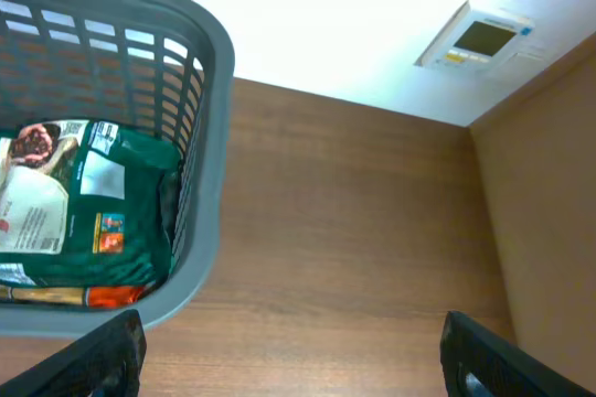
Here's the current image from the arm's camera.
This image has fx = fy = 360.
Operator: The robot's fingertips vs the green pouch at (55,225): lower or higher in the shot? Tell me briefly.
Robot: In the shot, the robot's fingertips appear lower than the green pouch at (55,225).
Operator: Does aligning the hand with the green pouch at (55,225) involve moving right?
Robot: No
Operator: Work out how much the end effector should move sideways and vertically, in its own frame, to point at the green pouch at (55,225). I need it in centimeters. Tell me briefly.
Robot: You'd move 25.0 centimetres left and 10.9 centimetres down.
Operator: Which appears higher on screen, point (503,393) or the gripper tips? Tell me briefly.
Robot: The gripper tips are higher in the photo.
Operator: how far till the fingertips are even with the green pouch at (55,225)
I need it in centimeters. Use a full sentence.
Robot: The approach depth from the fingertips to the green pouch at (55,225) is about 25.2 centimetres.
